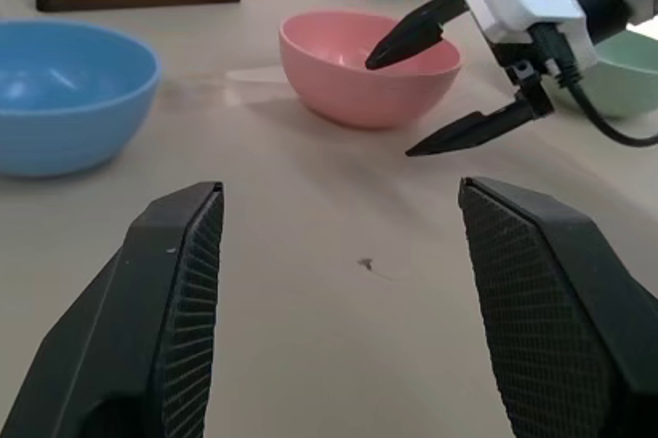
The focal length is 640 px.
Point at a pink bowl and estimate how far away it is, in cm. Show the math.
Pixel: (316, 79)
Edges: (285, 70), (458, 70)
Span in the image = 458 - 285 = 173 px
Real span: about 11.7 cm
Distance from the camera = focal length * real span / span in the image = 640 * 11.7 / 173 = 43.3 cm
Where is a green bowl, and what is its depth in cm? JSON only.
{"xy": [639, 72], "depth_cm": 49.0}
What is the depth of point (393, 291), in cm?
30.2
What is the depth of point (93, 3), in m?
0.619
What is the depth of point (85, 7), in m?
0.616
